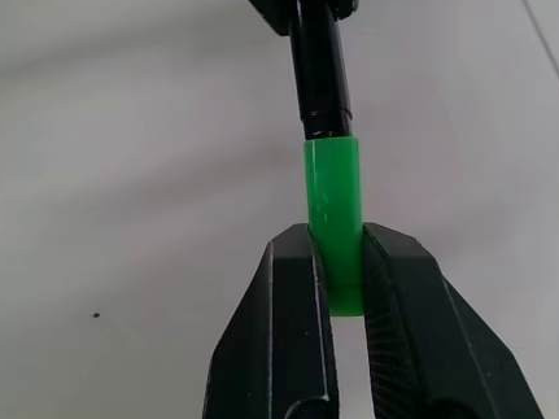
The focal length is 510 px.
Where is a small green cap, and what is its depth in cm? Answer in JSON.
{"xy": [333, 217], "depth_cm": 9.5}
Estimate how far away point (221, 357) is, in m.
0.066
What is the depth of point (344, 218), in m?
0.095
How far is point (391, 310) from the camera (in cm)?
7.1
